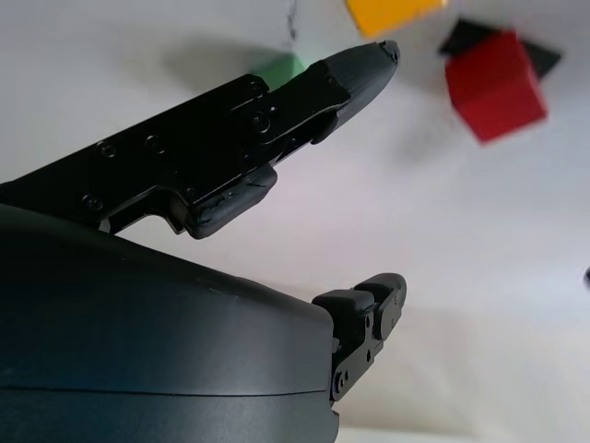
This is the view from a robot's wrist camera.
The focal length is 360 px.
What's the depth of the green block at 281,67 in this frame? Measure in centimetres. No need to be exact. 27 cm
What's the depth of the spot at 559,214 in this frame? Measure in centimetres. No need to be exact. 42 cm
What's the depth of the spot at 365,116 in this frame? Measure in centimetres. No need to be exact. 31 cm
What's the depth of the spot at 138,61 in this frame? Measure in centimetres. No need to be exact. 28 cm
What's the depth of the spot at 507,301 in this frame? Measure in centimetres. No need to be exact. 66 cm
